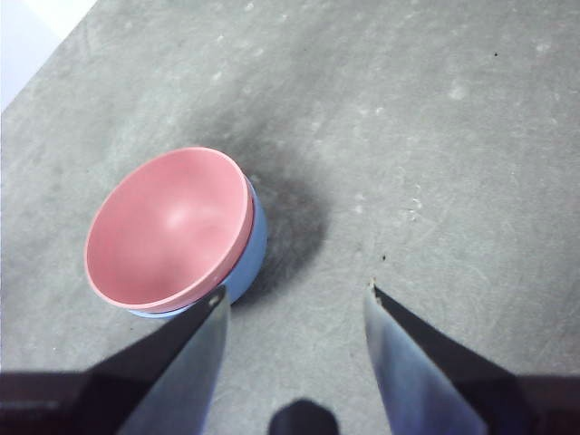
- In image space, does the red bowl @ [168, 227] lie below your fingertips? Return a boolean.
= False
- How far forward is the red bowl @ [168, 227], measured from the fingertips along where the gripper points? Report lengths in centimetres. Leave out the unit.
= 27.0
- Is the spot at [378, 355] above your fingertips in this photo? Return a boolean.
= False
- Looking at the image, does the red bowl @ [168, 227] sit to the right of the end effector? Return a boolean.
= False
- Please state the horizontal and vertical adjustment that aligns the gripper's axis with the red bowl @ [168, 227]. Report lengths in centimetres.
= left by 13.1 and down by 8.9
